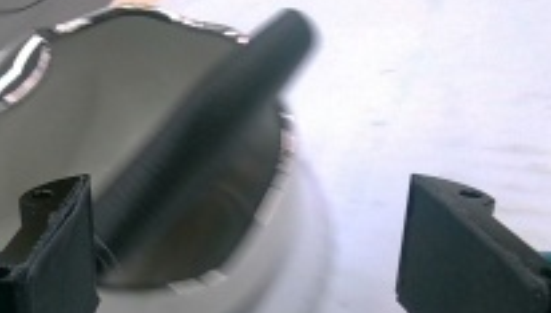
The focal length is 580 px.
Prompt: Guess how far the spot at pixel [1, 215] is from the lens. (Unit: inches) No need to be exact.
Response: 8 inches

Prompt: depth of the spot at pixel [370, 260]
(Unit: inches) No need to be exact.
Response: 10 inches

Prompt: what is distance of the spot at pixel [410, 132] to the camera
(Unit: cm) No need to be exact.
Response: 29 centimeters

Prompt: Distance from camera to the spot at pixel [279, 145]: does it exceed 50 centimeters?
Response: no

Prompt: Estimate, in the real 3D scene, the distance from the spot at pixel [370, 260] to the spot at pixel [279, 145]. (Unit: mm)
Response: 75 millimeters

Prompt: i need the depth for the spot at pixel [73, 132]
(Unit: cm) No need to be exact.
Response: 26 centimeters

